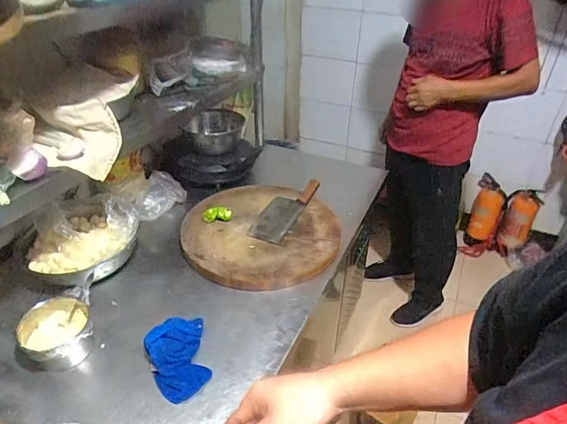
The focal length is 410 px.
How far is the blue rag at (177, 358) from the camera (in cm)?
81.0
